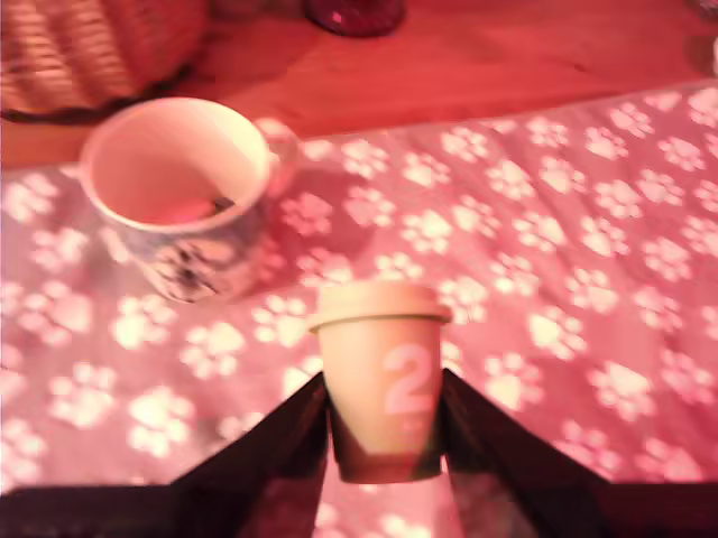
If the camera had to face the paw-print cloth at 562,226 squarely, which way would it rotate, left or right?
right
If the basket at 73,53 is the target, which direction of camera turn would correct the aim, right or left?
left
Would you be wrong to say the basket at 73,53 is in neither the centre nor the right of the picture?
no
